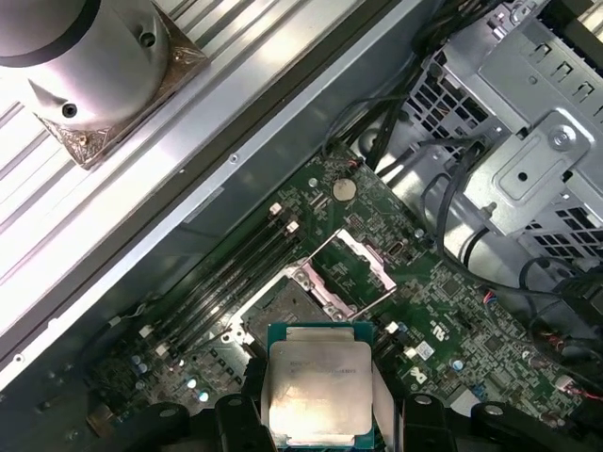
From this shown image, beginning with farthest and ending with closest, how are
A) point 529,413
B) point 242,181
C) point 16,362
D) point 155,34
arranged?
point 155,34 > point 529,413 > point 242,181 > point 16,362

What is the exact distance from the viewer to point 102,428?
0.293 meters

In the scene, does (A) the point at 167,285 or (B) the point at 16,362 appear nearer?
(B) the point at 16,362

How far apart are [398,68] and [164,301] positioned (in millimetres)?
281

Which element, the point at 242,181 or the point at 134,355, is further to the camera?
the point at 134,355

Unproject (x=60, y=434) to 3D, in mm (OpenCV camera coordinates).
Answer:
(-155, 133, 240)

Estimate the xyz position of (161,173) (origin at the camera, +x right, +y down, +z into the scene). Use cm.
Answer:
(-13.1, -5.4, 35.5)

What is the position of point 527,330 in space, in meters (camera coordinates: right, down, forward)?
(0.187, 0.083, 0.304)

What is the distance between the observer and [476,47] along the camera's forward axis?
0.248 metres

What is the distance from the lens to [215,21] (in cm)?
36.5

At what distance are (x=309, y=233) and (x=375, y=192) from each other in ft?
0.220

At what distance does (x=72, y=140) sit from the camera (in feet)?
1.141

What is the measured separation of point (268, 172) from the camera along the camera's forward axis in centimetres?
26.6

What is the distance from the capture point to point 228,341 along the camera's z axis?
12.48 inches

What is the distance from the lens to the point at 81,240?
352 mm

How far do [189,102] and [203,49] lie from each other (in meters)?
0.055

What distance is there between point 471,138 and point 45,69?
320mm

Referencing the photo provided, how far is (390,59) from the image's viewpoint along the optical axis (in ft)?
0.888

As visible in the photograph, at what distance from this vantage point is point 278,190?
0.326 meters

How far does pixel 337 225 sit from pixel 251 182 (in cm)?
9.8

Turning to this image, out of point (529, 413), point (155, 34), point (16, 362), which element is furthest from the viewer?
point (155, 34)

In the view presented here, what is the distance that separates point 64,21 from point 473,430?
12.69 inches

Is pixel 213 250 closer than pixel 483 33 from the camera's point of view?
No
